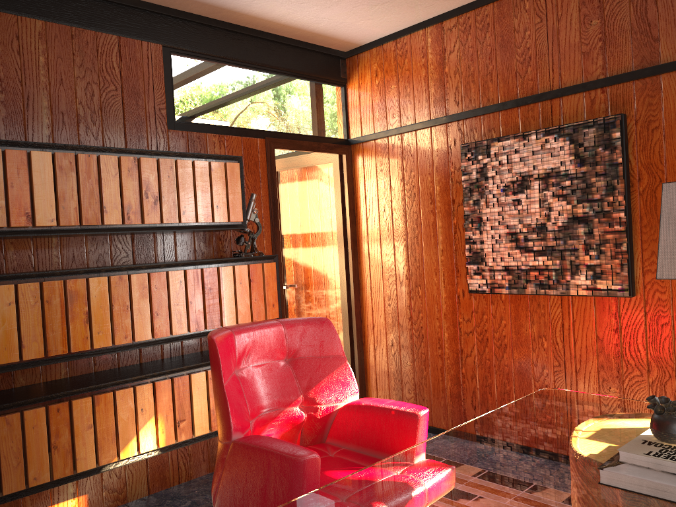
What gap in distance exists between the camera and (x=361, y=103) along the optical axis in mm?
4034

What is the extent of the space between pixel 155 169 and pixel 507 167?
6.01 feet

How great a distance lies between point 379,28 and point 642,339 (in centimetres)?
235

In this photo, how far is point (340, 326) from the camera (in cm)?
421

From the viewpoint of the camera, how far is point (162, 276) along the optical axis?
2783 millimetres

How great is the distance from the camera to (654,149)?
2.71 metres

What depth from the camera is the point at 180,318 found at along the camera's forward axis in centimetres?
284

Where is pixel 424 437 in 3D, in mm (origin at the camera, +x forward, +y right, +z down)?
(2035, 299, 639)

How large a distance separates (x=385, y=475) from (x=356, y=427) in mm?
663

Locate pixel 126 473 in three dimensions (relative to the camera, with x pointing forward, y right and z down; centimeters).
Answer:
(296, -107, 111)

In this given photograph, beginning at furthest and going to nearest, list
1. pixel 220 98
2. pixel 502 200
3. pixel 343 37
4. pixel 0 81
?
pixel 343 37 > pixel 220 98 > pixel 502 200 > pixel 0 81

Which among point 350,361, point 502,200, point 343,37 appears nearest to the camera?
point 502,200

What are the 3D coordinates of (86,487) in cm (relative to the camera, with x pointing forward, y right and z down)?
(282, -121, 113)

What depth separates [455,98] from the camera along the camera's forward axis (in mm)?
3479

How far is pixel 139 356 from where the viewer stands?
303 cm

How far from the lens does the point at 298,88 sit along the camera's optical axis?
3850 mm

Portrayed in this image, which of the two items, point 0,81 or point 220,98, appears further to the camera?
point 220,98

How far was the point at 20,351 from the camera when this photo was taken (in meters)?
2.38

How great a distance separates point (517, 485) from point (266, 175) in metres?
2.58

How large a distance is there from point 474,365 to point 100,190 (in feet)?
7.47

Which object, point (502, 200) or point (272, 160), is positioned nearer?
point (502, 200)

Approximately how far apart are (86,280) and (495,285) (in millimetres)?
2113

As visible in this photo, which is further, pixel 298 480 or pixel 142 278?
pixel 142 278
